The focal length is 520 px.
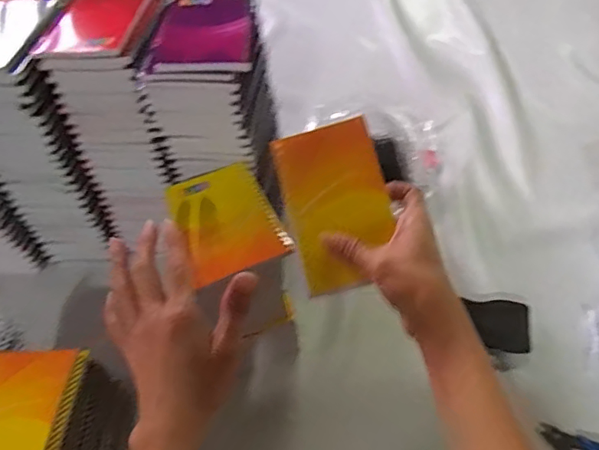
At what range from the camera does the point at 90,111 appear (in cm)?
51.0

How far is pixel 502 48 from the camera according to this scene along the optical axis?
0.94m

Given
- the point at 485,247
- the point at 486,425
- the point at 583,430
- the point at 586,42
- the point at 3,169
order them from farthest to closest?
the point at 586,42, the point at 485,247, the point at 3,169, the point at 583,430, the point at 486,425

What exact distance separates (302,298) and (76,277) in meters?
0.27

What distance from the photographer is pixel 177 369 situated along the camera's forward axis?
35.3cm

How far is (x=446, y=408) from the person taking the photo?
0.35m

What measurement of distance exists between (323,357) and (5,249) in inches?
15.46

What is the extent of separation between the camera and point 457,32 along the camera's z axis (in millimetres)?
933

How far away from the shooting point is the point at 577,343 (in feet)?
1.73

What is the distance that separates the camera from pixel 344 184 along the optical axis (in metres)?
0.41

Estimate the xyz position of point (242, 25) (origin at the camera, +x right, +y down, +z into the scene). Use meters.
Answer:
(-0.053, -0.189, 0.495)

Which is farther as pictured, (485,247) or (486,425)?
(485,247)

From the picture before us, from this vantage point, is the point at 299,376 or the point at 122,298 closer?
the point at 122,298

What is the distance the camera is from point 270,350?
1.800 ft

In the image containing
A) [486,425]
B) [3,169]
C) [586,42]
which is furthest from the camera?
[586,42]

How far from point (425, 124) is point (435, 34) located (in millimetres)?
280

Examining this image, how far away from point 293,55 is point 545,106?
1.440 ft

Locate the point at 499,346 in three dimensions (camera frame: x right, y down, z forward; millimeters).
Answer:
(209, 128, 536)

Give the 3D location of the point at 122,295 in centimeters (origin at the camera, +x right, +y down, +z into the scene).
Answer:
(-12.8, 5.1, 39.2)

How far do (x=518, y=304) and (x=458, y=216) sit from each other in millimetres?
142

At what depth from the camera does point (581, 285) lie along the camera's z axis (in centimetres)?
57.0

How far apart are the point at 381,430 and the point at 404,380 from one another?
2.10 inches

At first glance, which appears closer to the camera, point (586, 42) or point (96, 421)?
point (96, 421)
